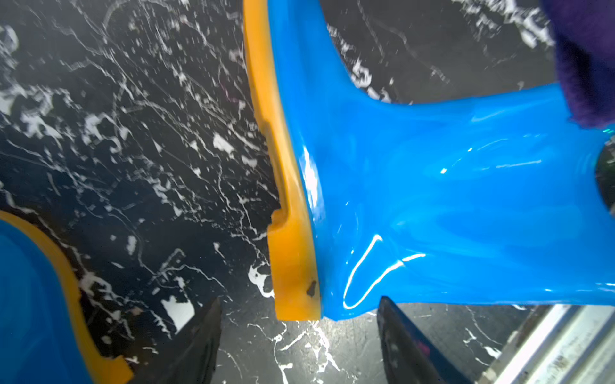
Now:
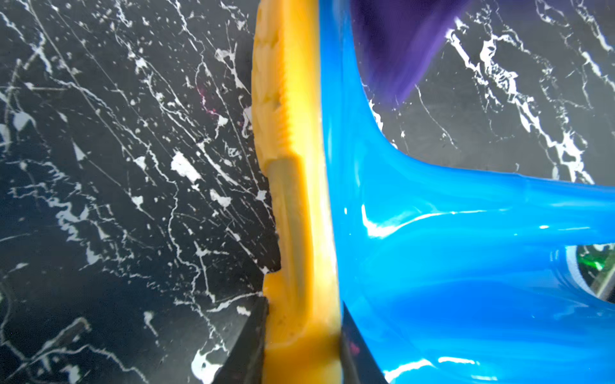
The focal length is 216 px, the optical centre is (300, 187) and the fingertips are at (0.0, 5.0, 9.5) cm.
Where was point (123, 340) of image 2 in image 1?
[204, 261]
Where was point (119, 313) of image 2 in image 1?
[199, 245]
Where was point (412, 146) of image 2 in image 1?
[402, 90]
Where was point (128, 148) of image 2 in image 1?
[185, 138]
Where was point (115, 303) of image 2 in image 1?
[196, 238]
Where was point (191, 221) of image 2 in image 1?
[232, 181]
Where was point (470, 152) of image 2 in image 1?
[462, 82]
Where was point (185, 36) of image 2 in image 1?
[207, 49]
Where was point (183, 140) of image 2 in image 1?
[218, 124]
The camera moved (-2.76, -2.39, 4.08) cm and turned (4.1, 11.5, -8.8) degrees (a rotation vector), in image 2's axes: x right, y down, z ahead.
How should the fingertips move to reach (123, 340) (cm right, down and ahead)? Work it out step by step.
Same point in image 1: (204, 261)
Lens distortion: small
With the camera's turn undone = (204, 261) rotated by (-4.1, -11.5, 8.8) degrees = (129, 268)
Parallax in y = 268 - 340 = -72 px
Pixels from centre = 268 - 187 = 81 px
Depth = (focal length * move down - pixels from centre * move ahead) / parallax = (216 * (-2.39) - 81 * 4.08) / (-72) = (-516.24 - 330.48) / (-72) = -846.72 / (-72) = 11.8 cm
Right of the camera ~ -9.8 cm
Down from the camera ~ 7.9 cm
Offset = (right, down, depth) - fingertips = (-9.8, 7.9, 11.8) - (0.0, 5.0, 9.5) = (-9.8, 2.9, 2.3) cm
Between the fingers? no
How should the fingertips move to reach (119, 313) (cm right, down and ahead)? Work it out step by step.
Same point in image 1: (199, 245)
Lens distortion: small
With the camera's turn undone = (199, 245) rotated by (-4.1, -11.5, 8.8) degrees = (126, 248)
Parallax in y = 248 - 313 = -65 px
Pixels from centre = 248 - 187 = 61 px
Depth = (focal length * move down - pixels from centre * move ahead) / parallax = (216 * (-2.39) - 61 * 4.08) / (-65) = (-516.24 - 248.88) / (-65) = -765.12 / (-65) = 11.8 cm
Right of the camera ~ -10.0 cm
Down from the camera ~ 6.5 cm
Offset = (right, down, depth) - fingertips = (-10.0, 6.5, 11.8) - (0.0, 5.0, 9.5) = (-10.0, 1.5, 2.3) cm
Between the fingers? no
